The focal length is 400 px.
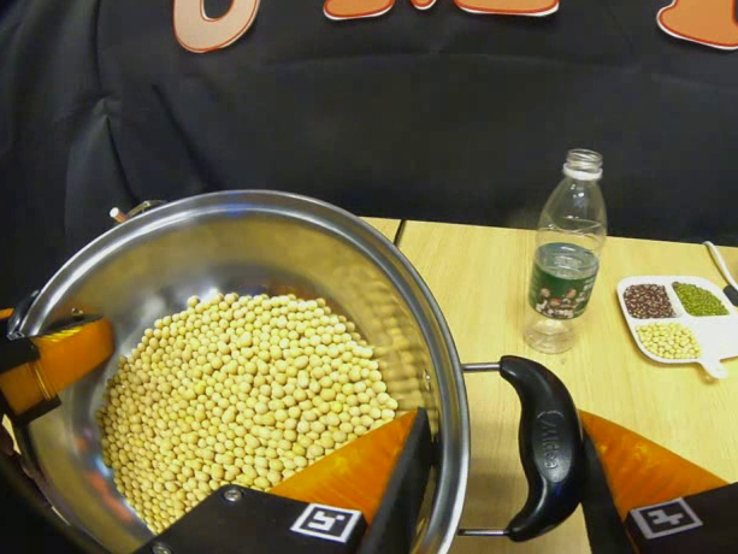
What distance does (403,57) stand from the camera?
19.91 inches

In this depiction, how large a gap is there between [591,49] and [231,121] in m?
0.63

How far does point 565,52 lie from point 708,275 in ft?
1.45

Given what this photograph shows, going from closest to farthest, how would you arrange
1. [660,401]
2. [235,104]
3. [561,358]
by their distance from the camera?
[660,401]
[561,358]
[235,104]

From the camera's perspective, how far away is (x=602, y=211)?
0.27 m

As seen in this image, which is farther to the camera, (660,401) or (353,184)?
(353,184)

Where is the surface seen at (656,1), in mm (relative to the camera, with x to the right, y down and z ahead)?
(369, -454, 297)

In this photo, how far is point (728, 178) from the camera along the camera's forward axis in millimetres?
429

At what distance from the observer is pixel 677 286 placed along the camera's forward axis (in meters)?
0.38

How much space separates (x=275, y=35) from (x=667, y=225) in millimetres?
790

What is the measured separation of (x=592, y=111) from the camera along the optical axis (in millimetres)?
465

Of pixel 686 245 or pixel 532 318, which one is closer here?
pixel 532 318

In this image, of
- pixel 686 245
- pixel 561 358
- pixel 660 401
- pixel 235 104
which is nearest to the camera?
pixel 660 401

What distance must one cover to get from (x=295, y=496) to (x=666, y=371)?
0.38m

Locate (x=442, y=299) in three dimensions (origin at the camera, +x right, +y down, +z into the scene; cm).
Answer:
(8.8, 3.1, 46.2)

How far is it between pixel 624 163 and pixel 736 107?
0.24m

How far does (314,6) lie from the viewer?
0.47m

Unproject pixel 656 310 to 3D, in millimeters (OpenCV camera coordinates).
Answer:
(327, 52, 358)

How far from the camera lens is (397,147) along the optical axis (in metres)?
0.62

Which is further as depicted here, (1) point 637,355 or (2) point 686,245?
(2) point 686,245

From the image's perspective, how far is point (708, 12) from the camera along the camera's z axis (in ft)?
0.86

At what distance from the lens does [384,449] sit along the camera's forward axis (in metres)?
0.12

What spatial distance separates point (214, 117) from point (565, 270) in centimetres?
66.6
